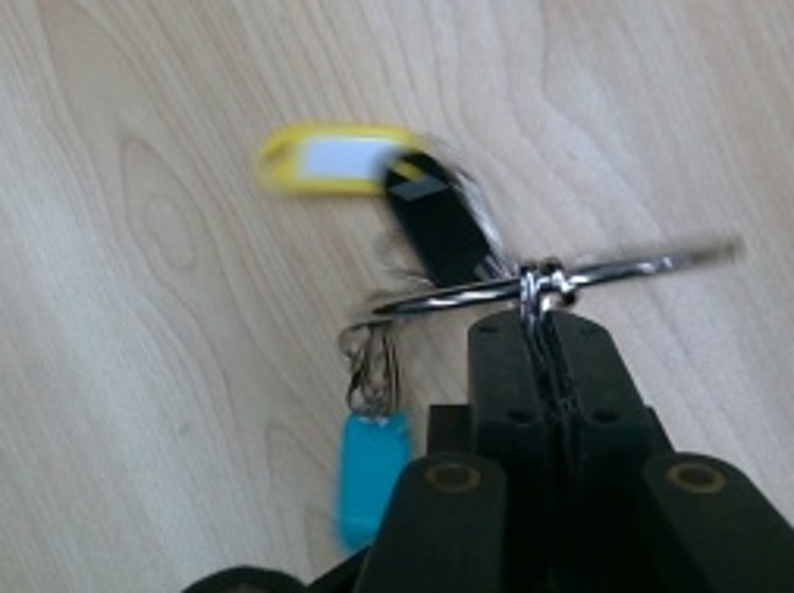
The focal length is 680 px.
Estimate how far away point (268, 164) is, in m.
0.201
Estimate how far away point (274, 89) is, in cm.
20.1
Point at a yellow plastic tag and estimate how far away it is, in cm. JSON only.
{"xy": [318, 158], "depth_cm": 20.0}
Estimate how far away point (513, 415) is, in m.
0.083
